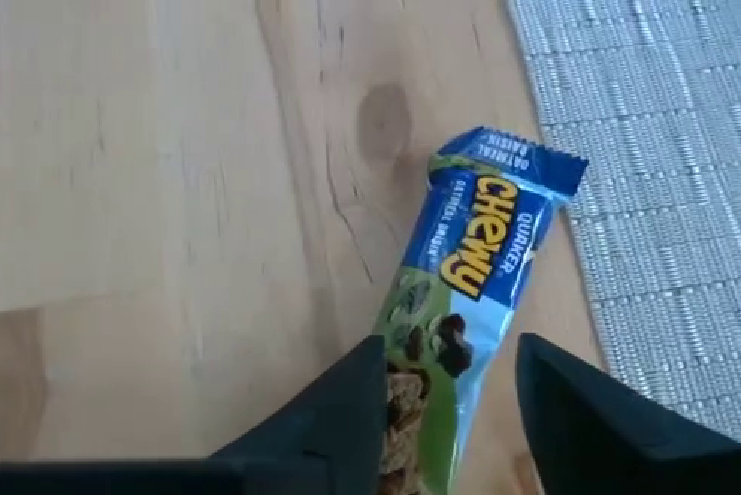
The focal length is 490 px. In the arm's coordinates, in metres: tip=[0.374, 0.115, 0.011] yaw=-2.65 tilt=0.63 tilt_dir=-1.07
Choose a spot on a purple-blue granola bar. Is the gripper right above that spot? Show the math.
Purple-blue granola bar: at (465, 277)
Spot straight below the gripper: (453, 354)
Error right in the picture ≈ 0.003 m
Error up in the picture ≈ 0.016 m
Picture right, in the arm's axes = (cos(yaw), sin(yaw)) = (cos(-2.65), sin(-2.65)) = (-0.882, -0.472)
Picture up, in the arm's axes = (-sin(yaw), cos(yaw)) = (0.472, -0.882)
Move = error right × picture right + error up × picture up = 0.003 × (-0.882, -0.472) + 0.016 × (0.472, -0.882) = (0.005, -0.016) m
New position = tip + move = (0.374, 0.115) + (0.005, -0.016) = (0.379, 0.099) m
Length of the move = √(0.005² + (-0.016)²) = 0.017 m
Lined up (within 0.02 m)? 0.017 < 0.02, so yes
